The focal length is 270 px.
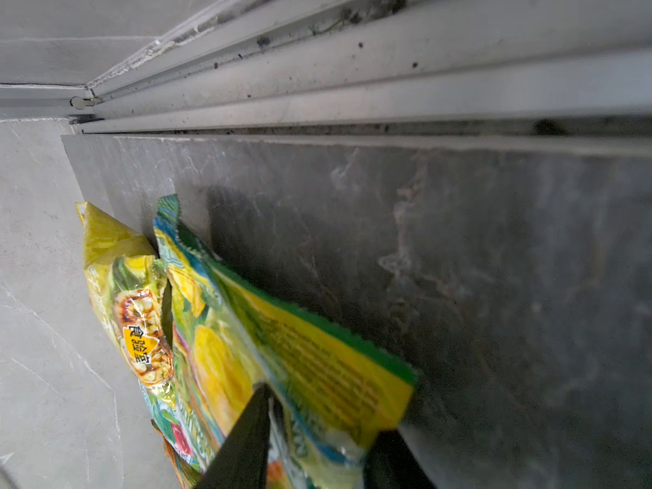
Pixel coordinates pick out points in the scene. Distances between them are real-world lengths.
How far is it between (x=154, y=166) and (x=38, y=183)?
0.354 metres

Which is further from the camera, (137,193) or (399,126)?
(137,193)

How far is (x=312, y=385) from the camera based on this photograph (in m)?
0.077

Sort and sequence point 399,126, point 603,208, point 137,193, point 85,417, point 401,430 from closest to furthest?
point 603,208, point 399,126, point 401,430, point 137,193, point 85,417

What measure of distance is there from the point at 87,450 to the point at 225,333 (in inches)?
24.97

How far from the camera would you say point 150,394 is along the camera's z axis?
0.837ft

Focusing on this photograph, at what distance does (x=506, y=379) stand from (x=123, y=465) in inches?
30.09

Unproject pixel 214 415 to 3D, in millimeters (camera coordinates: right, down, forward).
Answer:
(-48, 69, 116)

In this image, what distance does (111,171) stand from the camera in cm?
22.9

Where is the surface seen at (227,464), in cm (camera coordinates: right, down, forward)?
(-2.2, 4.6, 6.1)

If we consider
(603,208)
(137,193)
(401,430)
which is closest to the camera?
(603,208)

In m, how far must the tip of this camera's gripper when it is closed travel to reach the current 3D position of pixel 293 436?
0.016

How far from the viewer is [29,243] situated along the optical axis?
36.5 cm

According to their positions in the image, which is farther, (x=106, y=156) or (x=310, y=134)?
(x=106, y=156)

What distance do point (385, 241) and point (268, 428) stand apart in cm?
6.5

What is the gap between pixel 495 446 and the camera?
6.9 centimetres

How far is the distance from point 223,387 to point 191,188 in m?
0.089

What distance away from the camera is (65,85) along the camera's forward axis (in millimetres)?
309

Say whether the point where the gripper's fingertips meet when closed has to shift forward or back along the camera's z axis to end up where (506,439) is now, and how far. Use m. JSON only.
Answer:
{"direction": "back", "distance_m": 0.028}

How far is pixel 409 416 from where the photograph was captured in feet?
0.281

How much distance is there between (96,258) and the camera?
185 millimetres

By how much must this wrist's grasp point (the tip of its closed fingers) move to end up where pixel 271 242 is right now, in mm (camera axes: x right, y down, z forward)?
(-16, -51, 10)

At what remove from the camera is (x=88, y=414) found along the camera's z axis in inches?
18.43

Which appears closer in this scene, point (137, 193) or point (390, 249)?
point (390, 249)

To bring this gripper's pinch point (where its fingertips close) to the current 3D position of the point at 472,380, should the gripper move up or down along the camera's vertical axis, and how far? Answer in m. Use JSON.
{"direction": "up", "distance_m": 0.020}

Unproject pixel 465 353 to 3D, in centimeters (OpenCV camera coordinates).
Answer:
(3.3, 2.4, 6.7)
